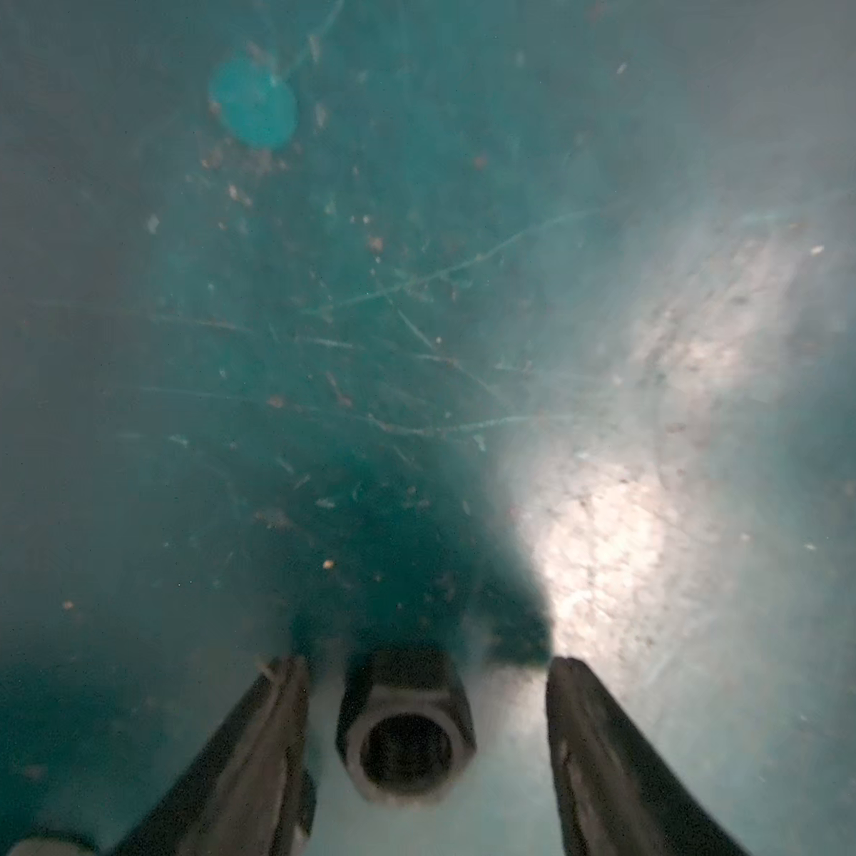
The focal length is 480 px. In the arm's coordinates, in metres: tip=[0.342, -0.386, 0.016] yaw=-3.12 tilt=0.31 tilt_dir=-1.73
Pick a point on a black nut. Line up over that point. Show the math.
Black nut: at (404, 729)
Spot straight below the gripper: (428, 686)
Gap right in the image ≈ -0.005 m
Gap up in the image ≈ -0.008 m
Image right, in the arm's axes = (cos(yaw), sin(yaw)) = (cos(-3.12), sin(-3.12)) = (-1.000, -0.022)
Image up, in the arm's axes = (-sin(yaw), cos(yaw)) = (0.022, -1.000)
Move = gap right × image right + gap up × image up = -0.005 × (-1.000, -0.022) + (-0.008) × (0.022, -1.000) = (0.005, 0.008) m
Goal = tip + move = (0.342, -0.386) + (0.005, 0.008) = (0.347, -0.378) m
Distance to move = √(0.005² + 0.008²) = 0.009 m
Lined up already (within 0.02 m)? 0.009 < 0.02, so yes
